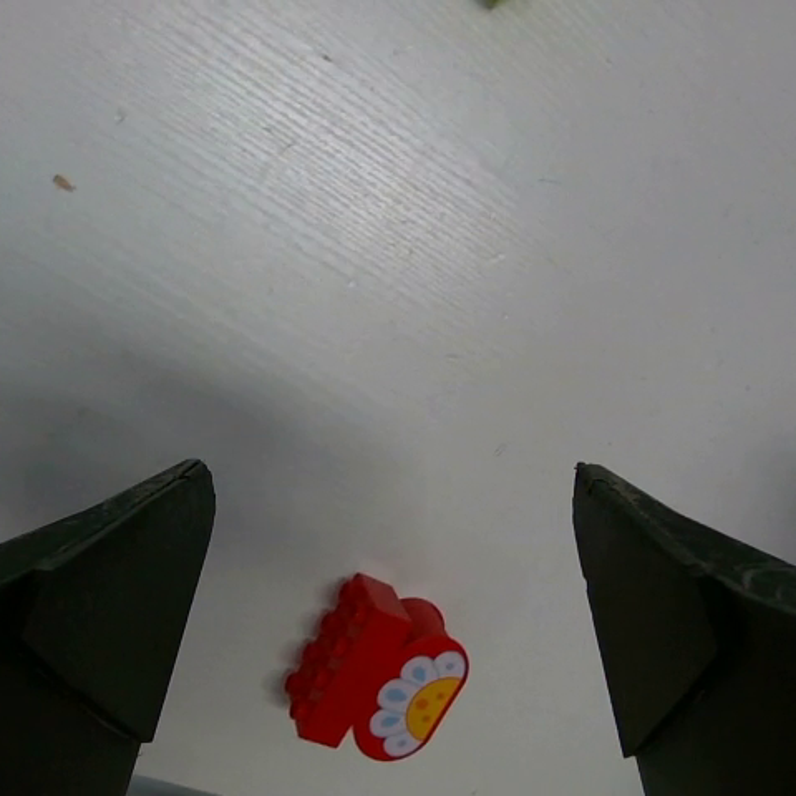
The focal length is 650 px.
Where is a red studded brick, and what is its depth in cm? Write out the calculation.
Position in the image: (342, 657)
Edge pixels: (305, 738), (389, 587)
Size in the image = √((389 - 305)² + (738 - 587)²) = 173 px
Real size ≈ 6.9 cm
Distance from the camera = focal length × real size / size in the image = 650 × 6.9 / 173 = 25.9 cm
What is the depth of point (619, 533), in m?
0.114
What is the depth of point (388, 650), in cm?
26.7
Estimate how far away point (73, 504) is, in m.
0.245
